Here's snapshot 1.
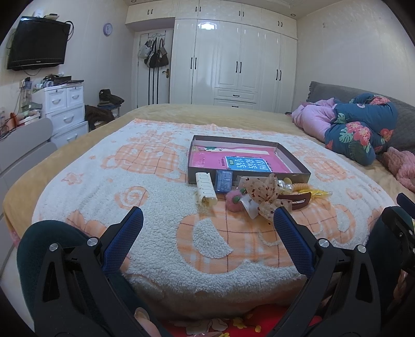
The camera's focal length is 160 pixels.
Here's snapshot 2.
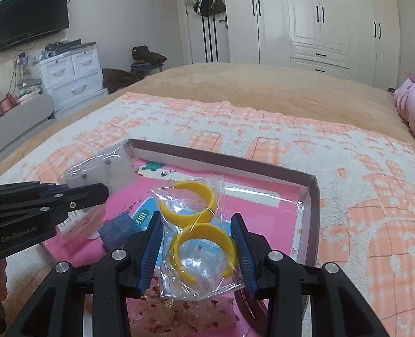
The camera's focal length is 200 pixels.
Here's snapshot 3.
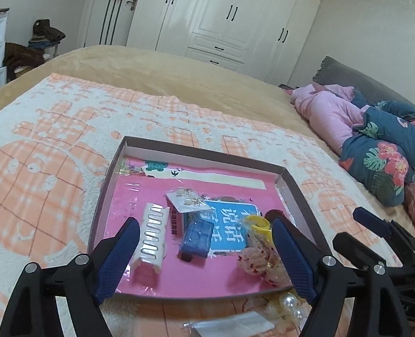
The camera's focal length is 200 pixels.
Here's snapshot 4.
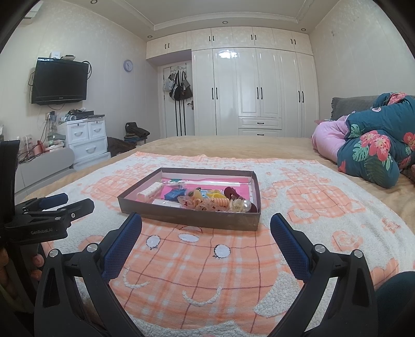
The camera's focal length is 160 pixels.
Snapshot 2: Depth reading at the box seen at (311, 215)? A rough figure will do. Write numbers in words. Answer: Nineteen centimetres
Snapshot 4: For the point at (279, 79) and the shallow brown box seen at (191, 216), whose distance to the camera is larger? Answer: The point at (279, 79)
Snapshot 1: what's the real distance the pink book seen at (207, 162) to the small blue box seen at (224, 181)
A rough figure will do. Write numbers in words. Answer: Fourteen centimetres
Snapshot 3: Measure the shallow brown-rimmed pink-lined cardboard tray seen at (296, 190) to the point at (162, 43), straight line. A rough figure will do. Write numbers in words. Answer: Two hundred fifty centimetres
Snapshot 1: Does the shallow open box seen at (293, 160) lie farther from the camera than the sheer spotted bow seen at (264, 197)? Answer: Yes
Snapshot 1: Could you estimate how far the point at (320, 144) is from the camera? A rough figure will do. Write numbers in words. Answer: Seventy-six centimetres
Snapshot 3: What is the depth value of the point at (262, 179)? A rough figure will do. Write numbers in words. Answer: Thirty-seven centimetres
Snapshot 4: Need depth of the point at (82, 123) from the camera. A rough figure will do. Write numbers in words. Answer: One hundred twenty centimetres
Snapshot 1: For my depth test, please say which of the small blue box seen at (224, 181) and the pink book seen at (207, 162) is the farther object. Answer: The pink book
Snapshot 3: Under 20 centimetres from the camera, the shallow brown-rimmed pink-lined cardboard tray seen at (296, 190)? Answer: No
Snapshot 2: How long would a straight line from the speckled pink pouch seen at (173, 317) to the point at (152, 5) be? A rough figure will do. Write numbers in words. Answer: Three hundred twelve centimetres
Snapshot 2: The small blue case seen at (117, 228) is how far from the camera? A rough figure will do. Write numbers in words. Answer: Eighteen centimetres
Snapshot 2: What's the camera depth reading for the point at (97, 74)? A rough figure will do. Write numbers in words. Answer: One hundred thirty-three centimetres
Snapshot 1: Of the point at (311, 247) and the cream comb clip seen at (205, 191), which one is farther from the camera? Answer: The cream comb clip seen at (205, 191)
